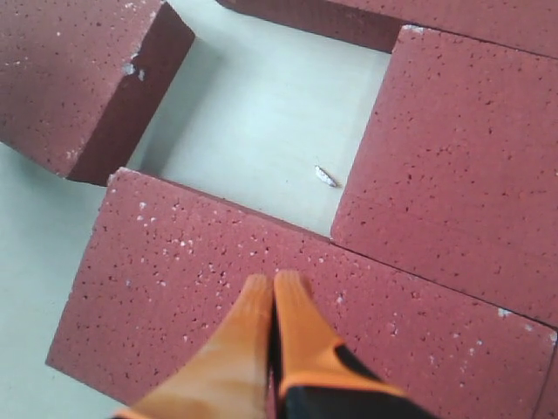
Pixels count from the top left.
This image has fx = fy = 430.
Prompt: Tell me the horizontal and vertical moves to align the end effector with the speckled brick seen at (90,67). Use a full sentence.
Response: Getting the TCP in line with the speckled brick seen at (90,67) takes 4 inches to the left and 2 inches up.

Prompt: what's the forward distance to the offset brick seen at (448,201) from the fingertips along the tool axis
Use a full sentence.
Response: The offset brick seen at (448,201) lies ahead of the gripper tips, along the gripper axis, by 4 inches.

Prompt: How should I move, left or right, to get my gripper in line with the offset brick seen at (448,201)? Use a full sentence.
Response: To reach the offset brick seen at (448,201), the hand has to go right.

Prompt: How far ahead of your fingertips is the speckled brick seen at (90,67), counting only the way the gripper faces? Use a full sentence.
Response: The gripper's remaining advance to be level with the speckled brick seen at (90,67) is 6 inches.

